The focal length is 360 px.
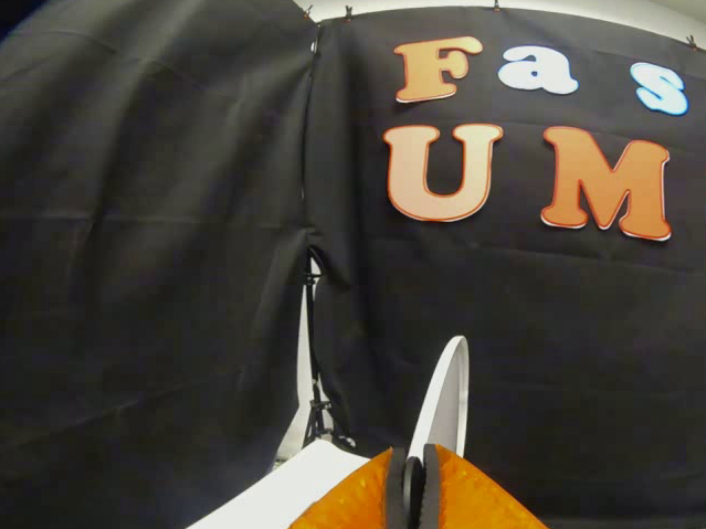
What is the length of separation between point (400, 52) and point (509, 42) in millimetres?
414

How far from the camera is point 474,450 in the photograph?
102.2 centimetres

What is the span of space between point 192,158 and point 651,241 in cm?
125.9

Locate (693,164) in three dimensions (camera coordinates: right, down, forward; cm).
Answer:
(100.9, -41.3, 66.4)

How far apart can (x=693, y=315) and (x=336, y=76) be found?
159.3 centimetres

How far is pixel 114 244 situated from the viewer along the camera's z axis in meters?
0.591

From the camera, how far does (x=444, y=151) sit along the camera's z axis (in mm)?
1060

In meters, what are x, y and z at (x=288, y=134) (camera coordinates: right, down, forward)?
(-0.240, -0.527, 1.165)

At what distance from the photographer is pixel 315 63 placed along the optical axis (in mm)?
1252

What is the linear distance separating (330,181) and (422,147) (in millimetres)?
356

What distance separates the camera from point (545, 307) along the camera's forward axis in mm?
917

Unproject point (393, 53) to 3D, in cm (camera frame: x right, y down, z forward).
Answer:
(11.0, -95.4, 114.5)

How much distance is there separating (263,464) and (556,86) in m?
1.703

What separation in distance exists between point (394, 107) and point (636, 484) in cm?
181.0

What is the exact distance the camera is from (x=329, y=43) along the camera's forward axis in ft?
4.094

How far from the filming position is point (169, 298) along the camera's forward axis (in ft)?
2.392

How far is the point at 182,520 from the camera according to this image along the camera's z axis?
57.6cm

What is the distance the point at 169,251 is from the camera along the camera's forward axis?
735mm

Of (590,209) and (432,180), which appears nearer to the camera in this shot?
(590,209)

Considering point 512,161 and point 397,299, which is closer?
point 512,161

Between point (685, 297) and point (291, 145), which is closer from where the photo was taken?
point (685, 297)

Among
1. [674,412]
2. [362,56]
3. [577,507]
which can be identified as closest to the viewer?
[674,412]

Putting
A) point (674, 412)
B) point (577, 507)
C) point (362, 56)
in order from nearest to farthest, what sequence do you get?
point (674, 412), point (577, 507), point (362, 56)
